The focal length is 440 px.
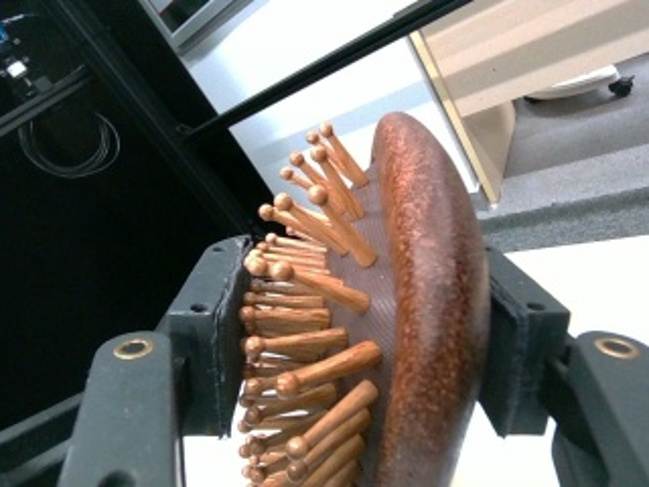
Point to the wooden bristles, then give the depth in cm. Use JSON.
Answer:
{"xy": [305, 325], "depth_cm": 9.5}

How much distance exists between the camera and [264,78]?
1417 mm

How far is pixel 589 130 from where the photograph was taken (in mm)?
1461

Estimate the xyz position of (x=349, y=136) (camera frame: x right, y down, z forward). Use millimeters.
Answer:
(83, -353, 1465)

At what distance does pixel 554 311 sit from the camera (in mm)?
81

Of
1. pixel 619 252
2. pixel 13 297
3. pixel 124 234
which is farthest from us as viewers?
pixel 124 234

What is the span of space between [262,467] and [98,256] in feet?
4.537

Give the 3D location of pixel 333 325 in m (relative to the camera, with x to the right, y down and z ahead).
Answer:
(0.002, 0.018, 0.095)

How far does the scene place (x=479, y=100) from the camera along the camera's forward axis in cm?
126.5

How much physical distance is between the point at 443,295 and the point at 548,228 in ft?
4.284

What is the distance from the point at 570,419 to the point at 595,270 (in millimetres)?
283

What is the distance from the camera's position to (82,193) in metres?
1.285

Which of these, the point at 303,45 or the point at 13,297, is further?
the point at 303,45

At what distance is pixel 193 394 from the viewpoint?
80 millimetres

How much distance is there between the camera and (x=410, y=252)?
7.1cm

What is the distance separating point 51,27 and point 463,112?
1.199 meters

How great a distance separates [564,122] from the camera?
156.9 cm

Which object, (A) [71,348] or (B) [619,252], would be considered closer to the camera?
(B) [619,252]
